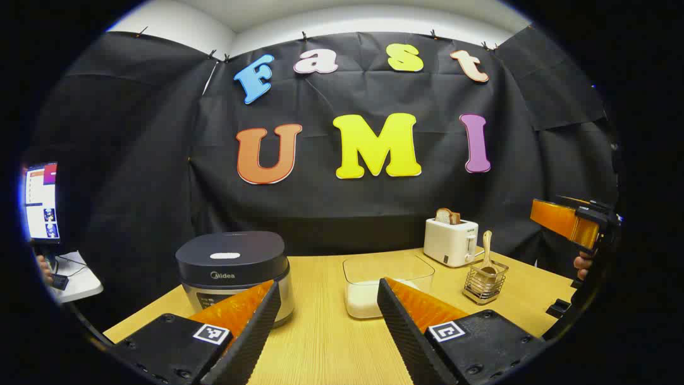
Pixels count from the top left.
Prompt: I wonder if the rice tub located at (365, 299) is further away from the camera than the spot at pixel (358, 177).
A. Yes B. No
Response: B

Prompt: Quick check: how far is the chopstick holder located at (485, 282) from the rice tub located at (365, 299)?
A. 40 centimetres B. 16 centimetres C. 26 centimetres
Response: C

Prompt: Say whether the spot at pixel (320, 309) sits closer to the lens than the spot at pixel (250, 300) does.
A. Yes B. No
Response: B

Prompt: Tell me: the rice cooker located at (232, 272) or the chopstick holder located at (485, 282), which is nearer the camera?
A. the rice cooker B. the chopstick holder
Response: A

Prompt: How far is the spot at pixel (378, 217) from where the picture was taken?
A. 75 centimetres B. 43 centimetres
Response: A

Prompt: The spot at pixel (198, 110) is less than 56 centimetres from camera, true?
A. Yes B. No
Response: B

